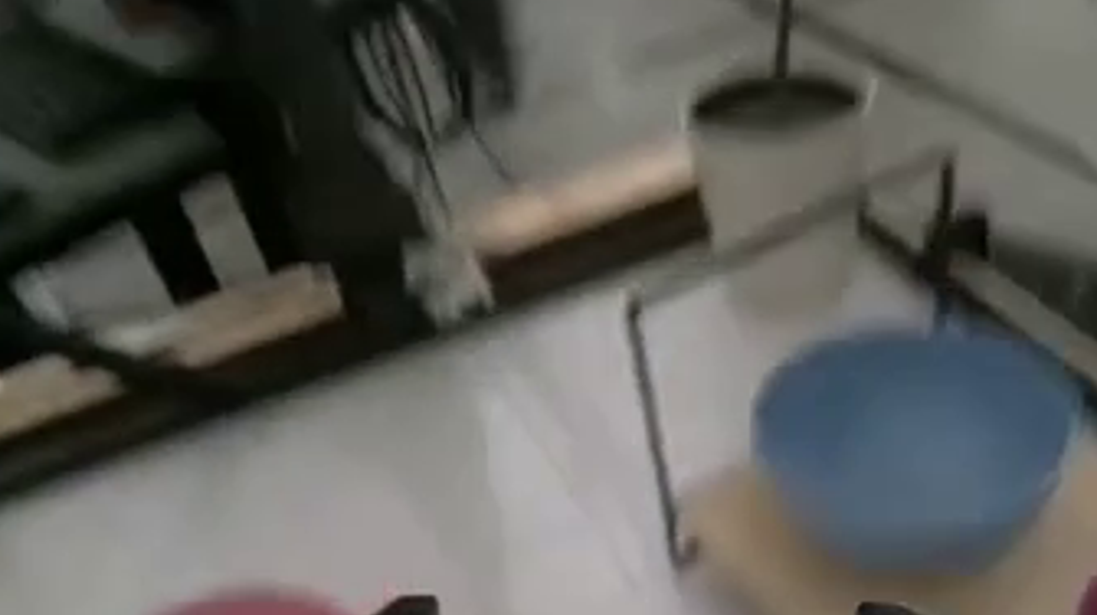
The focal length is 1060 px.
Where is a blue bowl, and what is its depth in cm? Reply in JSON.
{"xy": [915, 426], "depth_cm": 55.7}
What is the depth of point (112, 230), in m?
1.060
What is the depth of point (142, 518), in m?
0.759
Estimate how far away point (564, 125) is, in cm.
296.5
